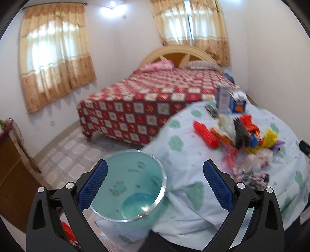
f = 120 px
(1) How far is the bed at column 155, row 103 from me, looking through this camera? Use m.
Solution: Approximately 0.806 m.
(2) Distance of the teal bin at column 128, row 186 from the lens? Use m.
Solution: Approximately 0.422 m.
(3) From the bed at column 155, row 103, how far is the teal bin at column 128, row 186? Use m.
Solution: Approximately 0.563 m.
(4) how far apart the spot at column 129, row 79 and the spot at column 108, row 29
Use m.
Solution: Approximately 1.956 m.
